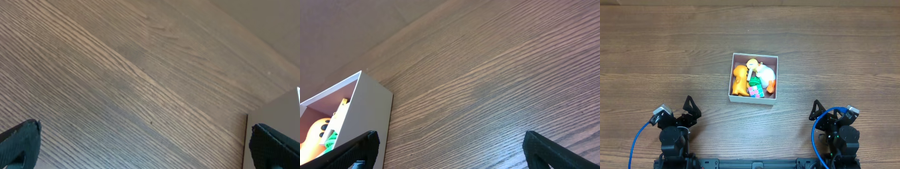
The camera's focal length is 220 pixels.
### What's the depth of the container at (275,114) in this frame?
30.2cm or so.

### Sideways distance, fingertips to the container at (275,114)?
That's 18.2cm to the right.

